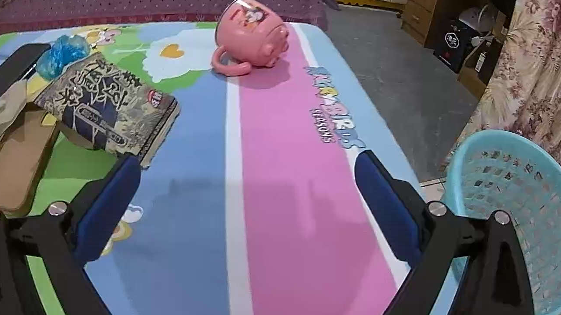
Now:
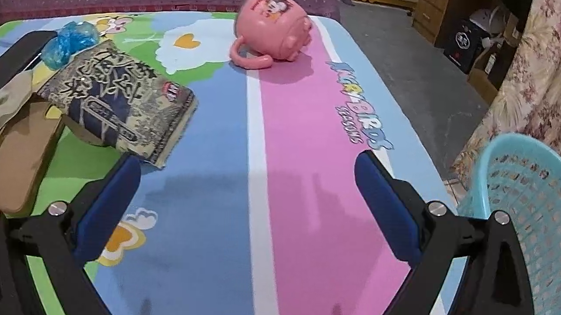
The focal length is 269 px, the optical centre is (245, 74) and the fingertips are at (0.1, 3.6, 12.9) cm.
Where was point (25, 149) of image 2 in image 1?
[22, 154]
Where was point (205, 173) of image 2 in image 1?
[186, 173]
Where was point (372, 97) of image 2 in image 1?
[347, 100]
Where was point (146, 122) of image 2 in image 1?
[132, 127]
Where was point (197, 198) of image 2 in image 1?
[178, 195]
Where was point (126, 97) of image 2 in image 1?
[114, 104]
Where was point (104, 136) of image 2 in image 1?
[94, 139]
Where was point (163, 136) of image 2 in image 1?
[148, 139]
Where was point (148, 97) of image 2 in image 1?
[134, 104]
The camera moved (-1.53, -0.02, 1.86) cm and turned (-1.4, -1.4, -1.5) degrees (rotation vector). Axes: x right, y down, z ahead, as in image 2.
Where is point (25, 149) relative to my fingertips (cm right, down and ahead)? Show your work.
Match in image 1: (22, 154)
Lens distortion: too large to triangulate
Depth by eye ≈ 17.6 cm
Right of the camera ≈ -20.1 cm
Down from the camera ≈ 6.8 cm
Offset = (right, down, depth) - fingertips = (-20.1, 6.8, 17.6) - (0.1, 3.6, 12.9) = (-20.2, 3.2, 4.7) cm
Would the fingertips close on that exact spot? no
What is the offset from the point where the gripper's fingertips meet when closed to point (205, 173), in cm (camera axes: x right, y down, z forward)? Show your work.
Match in image 1: (186, 173)
Lens distortion: too large to triangulate
Depth by eye ≈ 18.7 cm
Right of the camera ≈ -3.0 cm
Down from the camera ≈ 7.2 cm
Offset = (right, down, depth) - fingertips = (-3.0, 7.2, 18.7) - (0.1, 3.6, 12.9) = (-3.1, 3.6, 5.8) cm
Would the fingertips close on that exact spot? no
